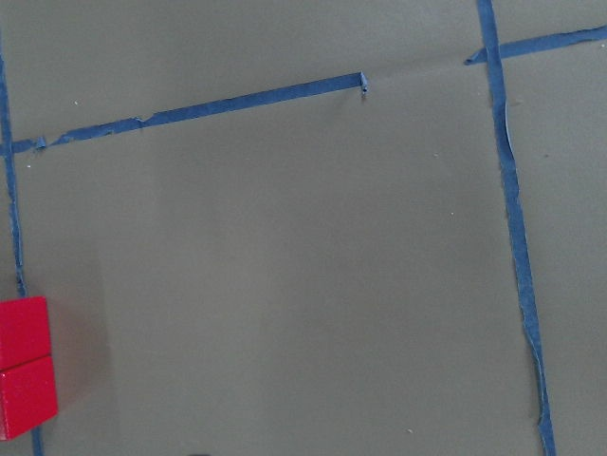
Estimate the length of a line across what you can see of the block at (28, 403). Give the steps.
Actual span: about 5.1 cm
Edges: (28, 362), (28, 429)
Span in pixels = 429 - 362 = 67 px
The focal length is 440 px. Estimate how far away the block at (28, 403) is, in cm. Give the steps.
Depth = focal length * actual span / span in pixels = 440 * 5.1 / 67 = 33.5 cm
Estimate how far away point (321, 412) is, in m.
0.324
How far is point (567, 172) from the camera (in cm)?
29.5
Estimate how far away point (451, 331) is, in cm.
30.8
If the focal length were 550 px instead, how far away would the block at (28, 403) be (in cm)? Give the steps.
Depth = focal length * actual span / span in pixels = 550 * 5.1 / 67 = 41.9 cm
